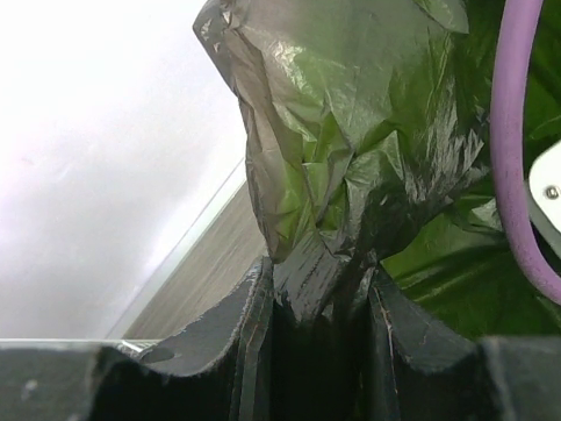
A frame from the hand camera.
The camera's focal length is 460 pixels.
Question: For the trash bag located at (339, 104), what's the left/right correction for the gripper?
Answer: Looks like 0.6 centimetres right.

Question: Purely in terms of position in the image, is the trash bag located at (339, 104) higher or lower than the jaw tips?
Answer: In the image, the trash bag located at (339, 104) appears higher than the jaw tips.

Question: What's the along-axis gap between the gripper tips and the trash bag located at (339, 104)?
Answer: 1.2 centimetres forward.

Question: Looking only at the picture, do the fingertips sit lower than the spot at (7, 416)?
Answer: No.

